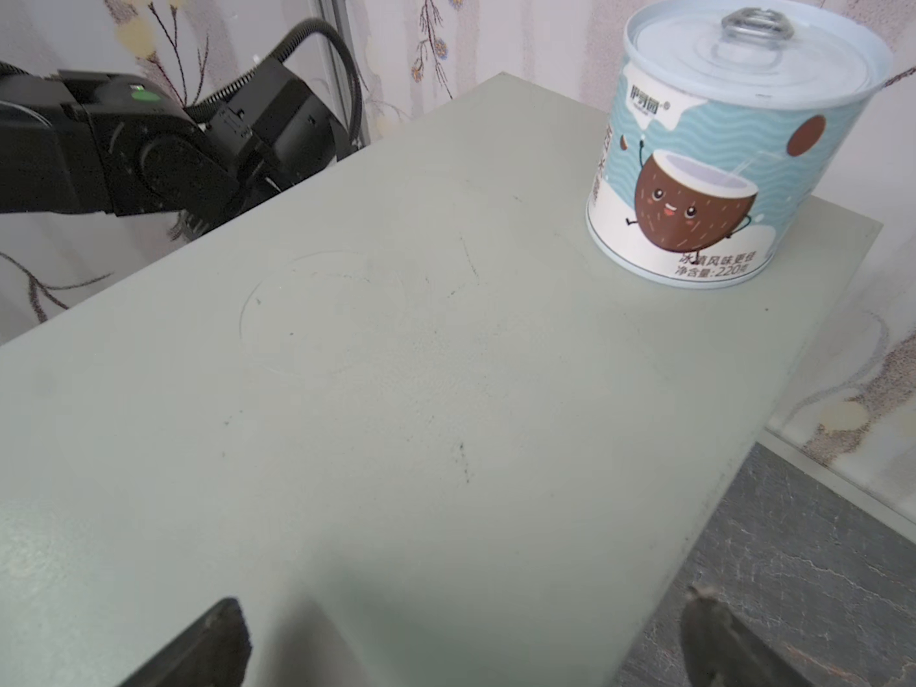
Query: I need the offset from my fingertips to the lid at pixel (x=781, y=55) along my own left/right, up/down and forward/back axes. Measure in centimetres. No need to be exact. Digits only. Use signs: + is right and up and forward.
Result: 10, 11, 10
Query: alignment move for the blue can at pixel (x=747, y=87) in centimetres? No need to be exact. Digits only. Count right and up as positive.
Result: 8, 10
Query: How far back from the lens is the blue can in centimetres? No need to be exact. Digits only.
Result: 12
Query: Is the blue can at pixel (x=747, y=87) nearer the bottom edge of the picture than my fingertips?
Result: no
